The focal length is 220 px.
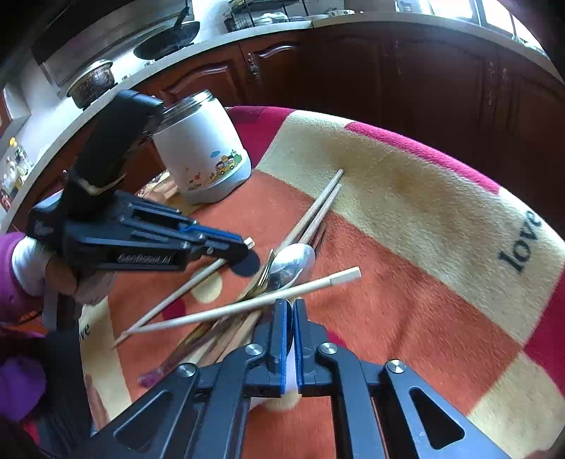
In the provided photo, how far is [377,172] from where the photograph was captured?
168 millimetres

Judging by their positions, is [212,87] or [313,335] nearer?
[313,335]

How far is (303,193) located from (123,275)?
24.4cm

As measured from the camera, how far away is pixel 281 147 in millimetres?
246

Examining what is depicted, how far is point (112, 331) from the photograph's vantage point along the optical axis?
0.178 m

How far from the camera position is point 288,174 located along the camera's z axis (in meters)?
0.231

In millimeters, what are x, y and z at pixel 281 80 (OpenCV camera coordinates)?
(-14, -744, 738)

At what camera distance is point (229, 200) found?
0.820 ft

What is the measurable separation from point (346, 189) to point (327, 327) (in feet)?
0.397

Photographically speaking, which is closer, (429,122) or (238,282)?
(238,282)

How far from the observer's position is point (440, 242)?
12.7cm

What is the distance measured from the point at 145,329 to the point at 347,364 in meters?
0.188

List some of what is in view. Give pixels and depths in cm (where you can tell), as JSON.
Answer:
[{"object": "pan", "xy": [166, 37]}, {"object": "white jar", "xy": [202, 155], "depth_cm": 20.8}, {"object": "chopstick", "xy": [183, 290], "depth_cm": 18.4}]

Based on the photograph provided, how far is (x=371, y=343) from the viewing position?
12.4 centimetres

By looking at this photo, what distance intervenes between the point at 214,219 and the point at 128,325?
0.154 metres

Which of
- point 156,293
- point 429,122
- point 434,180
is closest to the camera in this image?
point 434,180

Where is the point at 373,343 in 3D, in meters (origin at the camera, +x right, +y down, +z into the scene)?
(0.057, 0.059, 0.123)

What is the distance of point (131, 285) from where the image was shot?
21.0 centimetres
